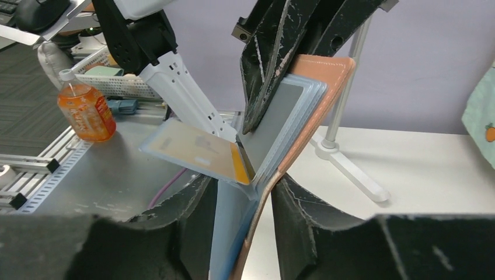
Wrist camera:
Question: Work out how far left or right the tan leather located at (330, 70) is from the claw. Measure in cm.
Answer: 4.1 centimeters right.

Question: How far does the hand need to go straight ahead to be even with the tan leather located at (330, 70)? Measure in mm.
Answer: 18 millimeters.

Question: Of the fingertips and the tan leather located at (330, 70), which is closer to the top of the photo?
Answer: The tan leather located at (330, 70).

